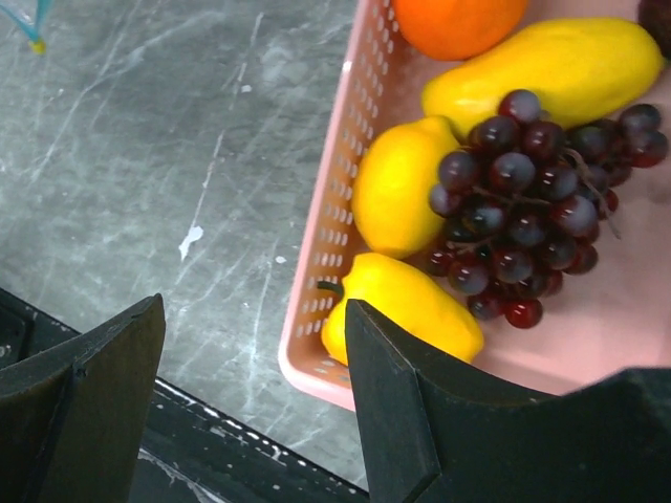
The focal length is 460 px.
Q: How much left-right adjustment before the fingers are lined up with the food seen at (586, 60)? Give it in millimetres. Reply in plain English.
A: 170 millimeters to the right to line up with the food seen at (586, 60).
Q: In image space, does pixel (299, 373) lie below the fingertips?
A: Yes.
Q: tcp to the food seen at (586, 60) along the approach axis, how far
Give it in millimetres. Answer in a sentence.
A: That'd be 146 millimeters.
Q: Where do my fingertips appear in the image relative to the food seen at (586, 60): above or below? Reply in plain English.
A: The fingertips appear below the food seen at (586, 60) in the image.
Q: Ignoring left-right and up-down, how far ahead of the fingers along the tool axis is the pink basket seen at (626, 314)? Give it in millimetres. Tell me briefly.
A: 61 millimeters in the pointing direction.
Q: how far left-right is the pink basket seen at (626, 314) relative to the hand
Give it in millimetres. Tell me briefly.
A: 216 millimeters to the right, more or less.
